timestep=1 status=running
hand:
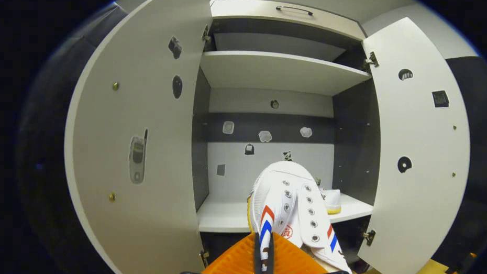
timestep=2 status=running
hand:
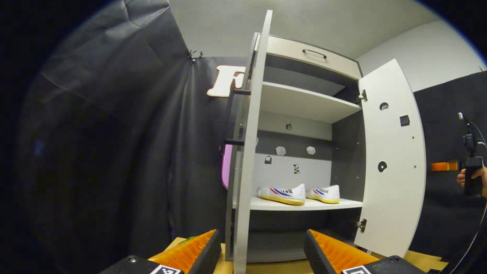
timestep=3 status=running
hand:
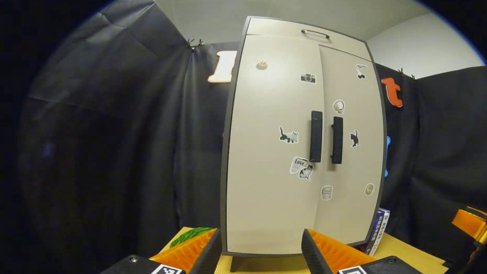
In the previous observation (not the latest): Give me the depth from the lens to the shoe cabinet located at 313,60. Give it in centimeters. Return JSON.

{"estimate_cm": 59.6}

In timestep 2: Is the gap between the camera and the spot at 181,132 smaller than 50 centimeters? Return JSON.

{"estimate": false}

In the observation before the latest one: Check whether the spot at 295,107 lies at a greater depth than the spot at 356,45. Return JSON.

{"estimate": false}

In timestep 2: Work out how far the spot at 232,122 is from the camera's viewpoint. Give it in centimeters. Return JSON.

{"estimate_cm": 95.2}

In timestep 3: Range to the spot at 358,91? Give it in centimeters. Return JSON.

{"estimate_cm": 38.7}

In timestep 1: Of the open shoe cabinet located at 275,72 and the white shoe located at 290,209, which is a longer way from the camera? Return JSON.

{"estimate": "open shoe cabinet"}

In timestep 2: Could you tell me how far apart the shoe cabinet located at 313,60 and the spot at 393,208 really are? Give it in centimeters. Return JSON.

{"estimate_cm": 69.7}

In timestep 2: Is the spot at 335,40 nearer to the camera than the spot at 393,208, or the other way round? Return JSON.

{"estimate": "spot at 393,208"}

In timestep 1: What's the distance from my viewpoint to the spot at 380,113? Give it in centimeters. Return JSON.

{"estimate_cm": 33.2}

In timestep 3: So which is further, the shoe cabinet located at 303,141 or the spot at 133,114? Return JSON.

{"estimate": "spot at 133,114"}

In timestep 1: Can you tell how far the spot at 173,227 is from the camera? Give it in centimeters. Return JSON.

{"estimate_cm": 18.5}

